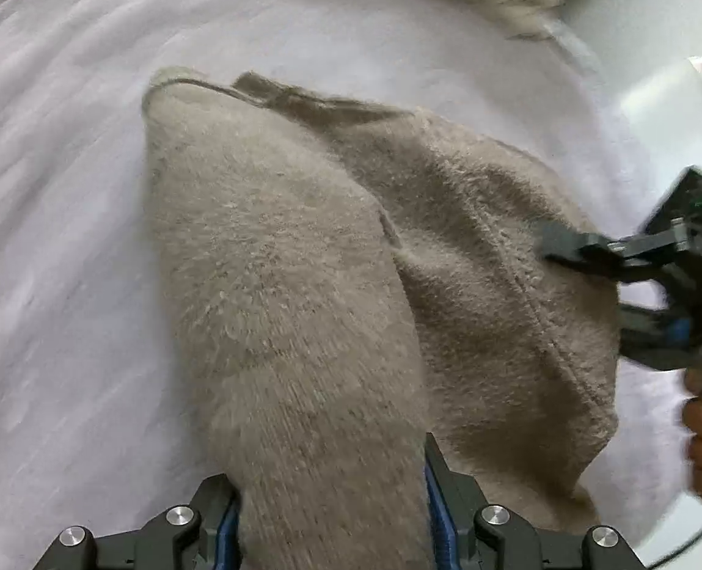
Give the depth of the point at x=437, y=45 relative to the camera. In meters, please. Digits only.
0.292
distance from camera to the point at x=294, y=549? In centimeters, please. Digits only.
6.5
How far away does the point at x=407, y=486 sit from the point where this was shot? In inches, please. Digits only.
3.1
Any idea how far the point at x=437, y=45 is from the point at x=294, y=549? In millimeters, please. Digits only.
375
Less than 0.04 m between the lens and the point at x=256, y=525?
no
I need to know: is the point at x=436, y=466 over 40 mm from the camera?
yes
